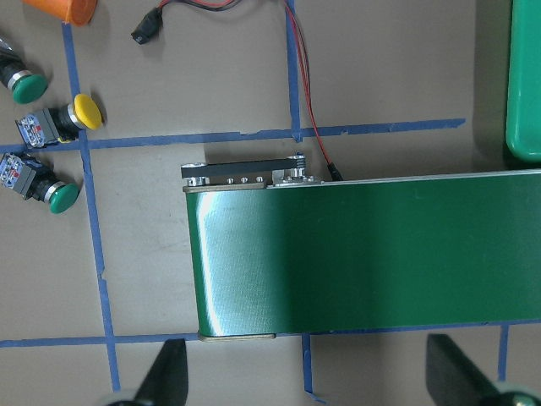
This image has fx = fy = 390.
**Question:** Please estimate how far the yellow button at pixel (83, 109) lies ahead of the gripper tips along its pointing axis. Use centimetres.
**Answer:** around 26.1 cm

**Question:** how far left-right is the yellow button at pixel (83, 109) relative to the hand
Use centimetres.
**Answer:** 21.2 cm to the left

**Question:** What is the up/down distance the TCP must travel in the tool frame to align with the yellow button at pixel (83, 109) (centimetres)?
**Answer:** 12.7 cm up

